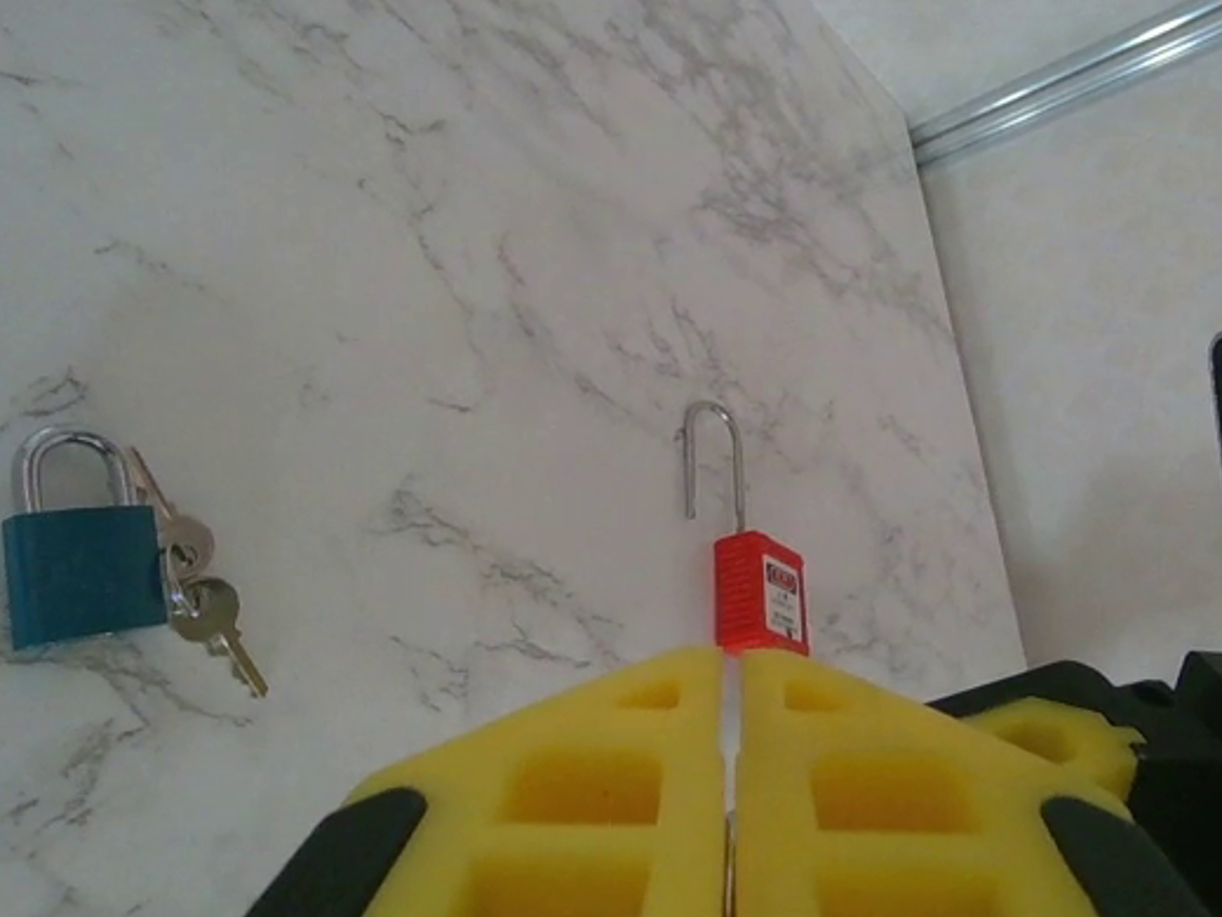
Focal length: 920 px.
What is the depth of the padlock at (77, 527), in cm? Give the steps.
Real span ~ 4.2 cm
Edges: (66, 428), (90, 636)
Span in the image = sqrt((90 - 66)**2 + (636 - 428)**2) = 209 px
Depth = focal length * real span / span in the image = 920 * 4.2 / 209 = 18.5 cm
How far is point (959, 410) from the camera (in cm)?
71.8
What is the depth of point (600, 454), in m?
0.329
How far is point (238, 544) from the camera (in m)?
0.208
